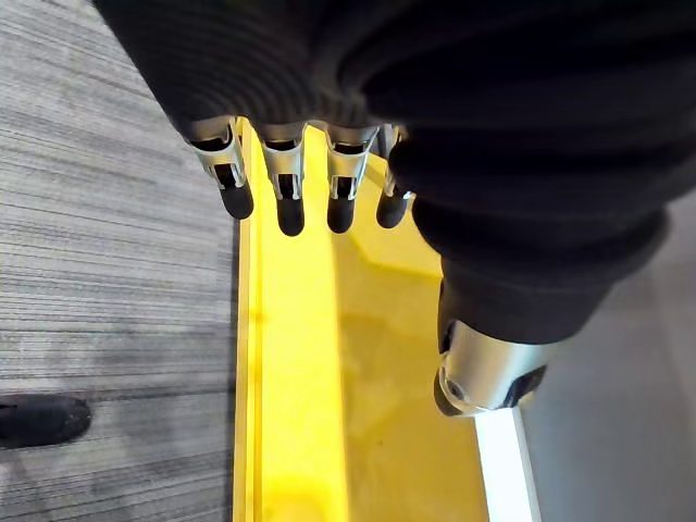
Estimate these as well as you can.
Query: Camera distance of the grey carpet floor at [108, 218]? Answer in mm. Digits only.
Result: 529
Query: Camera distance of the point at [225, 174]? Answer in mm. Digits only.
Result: 139
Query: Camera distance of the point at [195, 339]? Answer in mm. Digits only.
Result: 552
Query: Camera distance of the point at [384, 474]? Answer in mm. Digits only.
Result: 449
